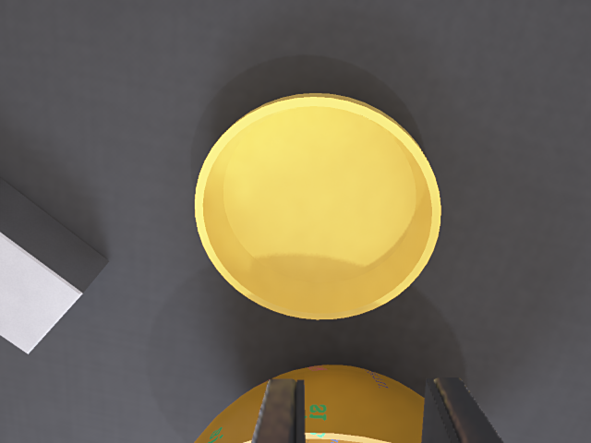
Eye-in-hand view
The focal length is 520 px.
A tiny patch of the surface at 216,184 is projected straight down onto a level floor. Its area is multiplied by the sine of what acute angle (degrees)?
Around 21 degrees.
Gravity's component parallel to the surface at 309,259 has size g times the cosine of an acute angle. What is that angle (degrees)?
Around 90 degrees.
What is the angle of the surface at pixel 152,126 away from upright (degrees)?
Around 90 degrees.
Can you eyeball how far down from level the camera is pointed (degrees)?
Around 63 degrees.
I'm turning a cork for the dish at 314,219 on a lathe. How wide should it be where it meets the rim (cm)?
Around 8.7 centimeters.
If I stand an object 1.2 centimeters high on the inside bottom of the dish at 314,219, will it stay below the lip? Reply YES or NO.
YES.
